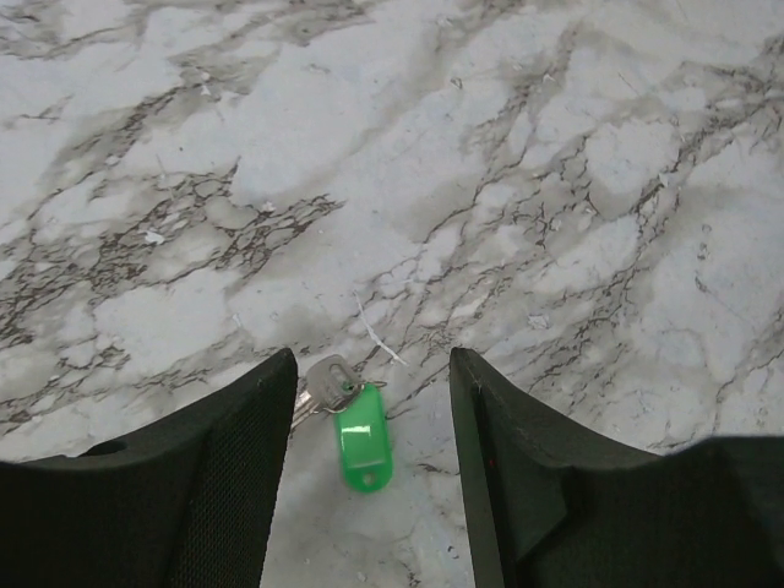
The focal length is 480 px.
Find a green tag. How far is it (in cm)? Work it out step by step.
Position in the image: (360, 425)
Edge pixels: (356, 398), (371, 492)
Size in pixels = √((371 − 356)² + (492 − 398)²) = 95 px
Physical size ≈ 4.1 cm
Depth = focal length × physical size / size in pixels = 480 × 4.1 / 95 = 20.7 cm
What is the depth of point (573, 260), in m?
0.255
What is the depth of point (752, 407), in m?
0.246
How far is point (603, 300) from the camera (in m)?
0.251
